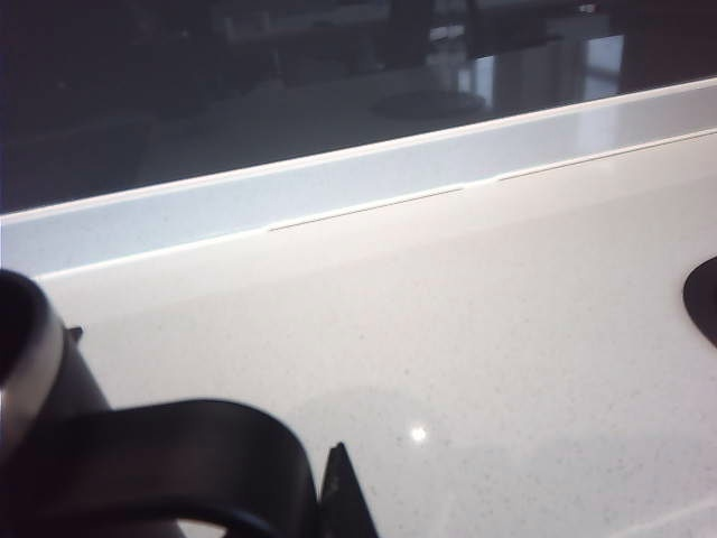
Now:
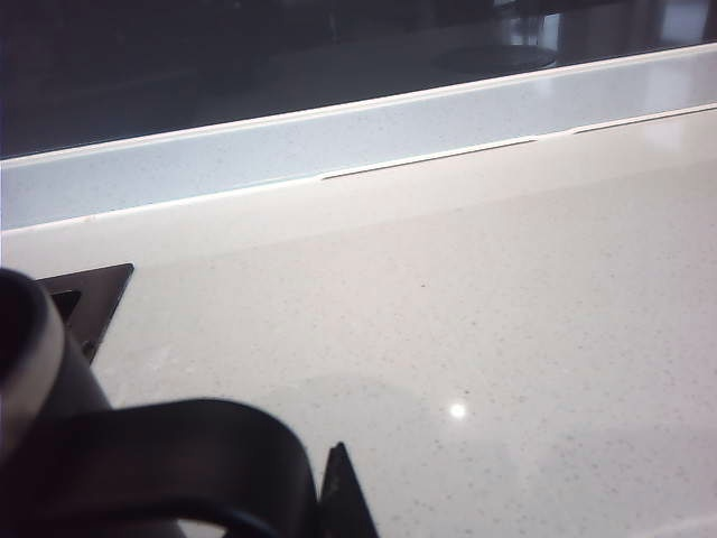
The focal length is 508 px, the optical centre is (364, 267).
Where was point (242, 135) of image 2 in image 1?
[187, 193]
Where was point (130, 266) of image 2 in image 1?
[79, 329]
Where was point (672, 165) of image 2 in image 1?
[586, 210]
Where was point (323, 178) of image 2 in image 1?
[269, 230]
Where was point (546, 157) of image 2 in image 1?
[475, 204]
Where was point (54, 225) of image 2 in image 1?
hidden
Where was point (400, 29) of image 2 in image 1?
[335, 91]
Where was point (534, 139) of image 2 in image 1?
[466, 186]
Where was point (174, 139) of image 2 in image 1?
[119, 200]
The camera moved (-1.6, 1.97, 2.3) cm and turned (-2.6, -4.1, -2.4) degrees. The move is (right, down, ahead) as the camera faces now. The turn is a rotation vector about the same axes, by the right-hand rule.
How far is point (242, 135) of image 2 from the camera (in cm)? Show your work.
Match in image 1: (187, 193)
Lens distortion: small
Corrected for the turn = (187, 193) rotated by (2.6, 4.1, 2.4) degrees = (229, 165)
Shift in y = 165 - 135 = 30 px
Pixels from centre = 165 - 267 = -102 px
Depth = (focal length * move down - pixels from centre * move ahead) / shift = (508 * 1.97 - (-102) * 2.3) / 30 = (1000.76 - (-234.6)) / 30 = 1235.36 / 30 = 41.2 cm
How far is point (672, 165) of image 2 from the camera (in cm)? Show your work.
Match in image 1: (586, 210)
Lens distortion: small
Corrected for the turn = (586, 210) rotated by (2.6, 4.1, 2.4) degrees = (635, 195)
Shift in x = 635 - 672 = -37 px
Pixels from centre = 635 - 364 = 271 px
Depth = (focal length * move right - pixels from centre * move ahead) / shift = (508 * (-1.6) - 271 * 2.3) / (-37) = (-812.8 - 623.3) / (-37) = -1436.1 / (-37) = 38.8 cm
